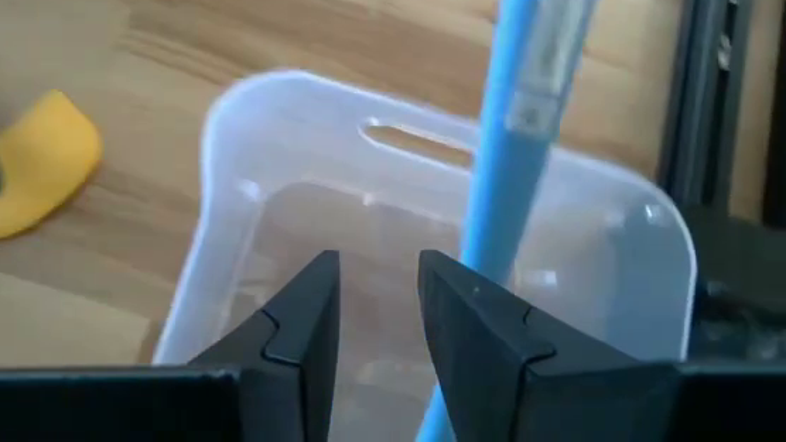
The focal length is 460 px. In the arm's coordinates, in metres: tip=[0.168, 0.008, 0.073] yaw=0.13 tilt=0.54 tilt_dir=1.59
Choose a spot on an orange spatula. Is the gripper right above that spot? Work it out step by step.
Orange spatula: at (45, 150)
Going straight down, the gripper lands at: (351, 267)
Error right in the image ≈ -0.132 m
Error up in the image ≈ 0.048 m
Image right, in the arm's axes = (cos(yaw), sin(yaw)) = (cos(0.13), sin(0.13)) = (0.992, 0.130)
Image up, in the arm's axes = (-sin(yaw), cos(yaw)) = (-0.130, 0.992)
Move = error right × image right + error up × image up = -0.132 × (0.992, 0.130) + 0.048 × (-0.130, 0.992) = (-0.137, 0.030) m
New position = tip + move = (0.168, 0.008) + (-0.137, 0.030) = (0.031, 0.038) m
Distance to move = √((-0.137)² + 0.030²) = 0.140 m
Lined up (within 0.02 m)? 0.140 ≥ 0.02, so no
